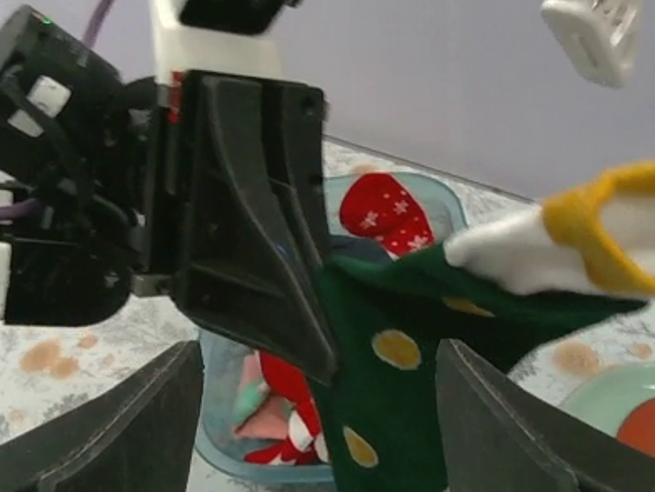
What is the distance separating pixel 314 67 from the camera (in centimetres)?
92.2

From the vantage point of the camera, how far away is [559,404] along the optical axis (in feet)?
1.789

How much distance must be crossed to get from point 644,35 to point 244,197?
507 millimetres

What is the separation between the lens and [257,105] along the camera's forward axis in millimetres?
258

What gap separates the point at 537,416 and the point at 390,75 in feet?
2.549

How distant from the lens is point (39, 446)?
0.084m

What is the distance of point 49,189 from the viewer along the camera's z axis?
0.320 metres

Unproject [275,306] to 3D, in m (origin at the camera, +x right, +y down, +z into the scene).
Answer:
(-0.020, 0.023, 0.247)

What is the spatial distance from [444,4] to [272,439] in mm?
492

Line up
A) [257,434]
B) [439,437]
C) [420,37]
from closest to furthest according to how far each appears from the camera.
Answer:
[439,437], [257,434], [420,37]

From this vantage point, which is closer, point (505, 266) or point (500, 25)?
point (505, 266)

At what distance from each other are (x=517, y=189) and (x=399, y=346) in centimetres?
61.6

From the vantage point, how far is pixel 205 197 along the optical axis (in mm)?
261

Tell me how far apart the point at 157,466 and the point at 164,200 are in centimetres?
18.0

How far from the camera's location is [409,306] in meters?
0.223

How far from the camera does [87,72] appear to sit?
0.980ft

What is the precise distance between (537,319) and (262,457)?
15.18 inches

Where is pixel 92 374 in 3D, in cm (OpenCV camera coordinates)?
(-24.9, 13.6, 68.7)

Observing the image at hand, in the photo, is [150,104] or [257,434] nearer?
[150,104]

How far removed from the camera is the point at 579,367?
0.586 meters

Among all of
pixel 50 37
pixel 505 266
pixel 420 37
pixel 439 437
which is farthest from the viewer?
pixel 420 37

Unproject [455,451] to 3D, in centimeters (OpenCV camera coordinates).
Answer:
(2.4, 3.9, 12.3)

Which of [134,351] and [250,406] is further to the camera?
[134,351]
